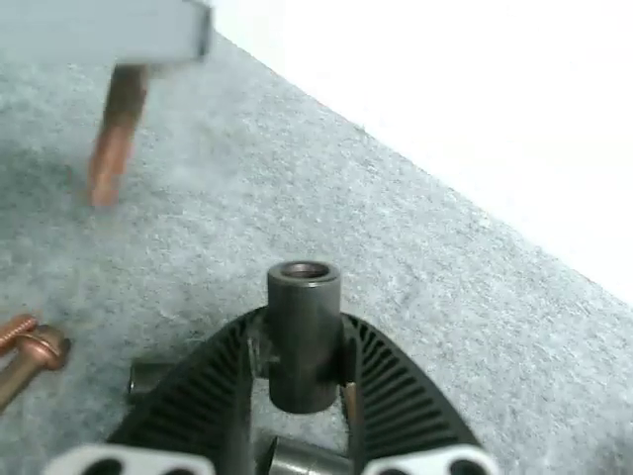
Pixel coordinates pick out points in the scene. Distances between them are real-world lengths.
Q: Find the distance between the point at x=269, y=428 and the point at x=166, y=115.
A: 25.6 centimeters.
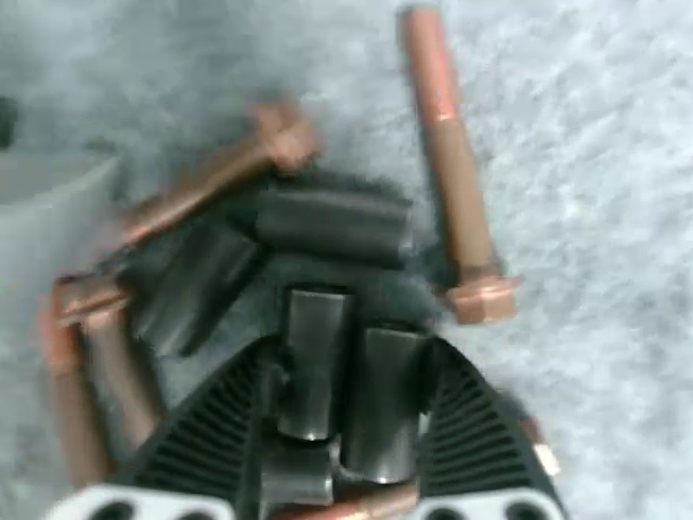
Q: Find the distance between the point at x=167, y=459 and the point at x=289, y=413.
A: 3.5 centimeters.
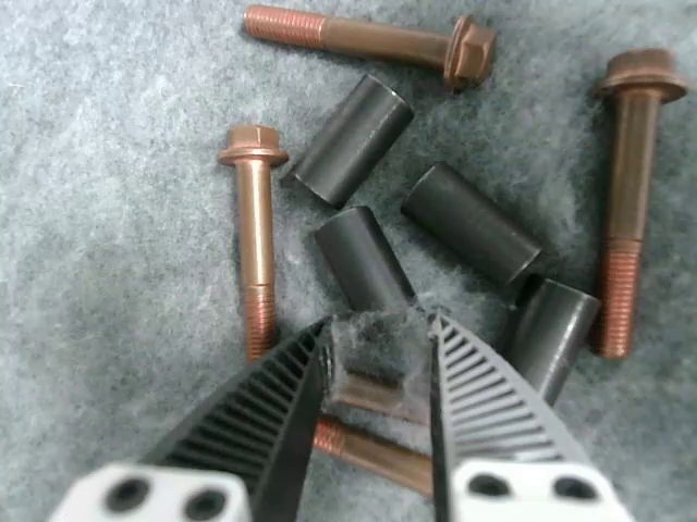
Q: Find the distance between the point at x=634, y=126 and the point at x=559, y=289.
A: 4.3 centimeters.
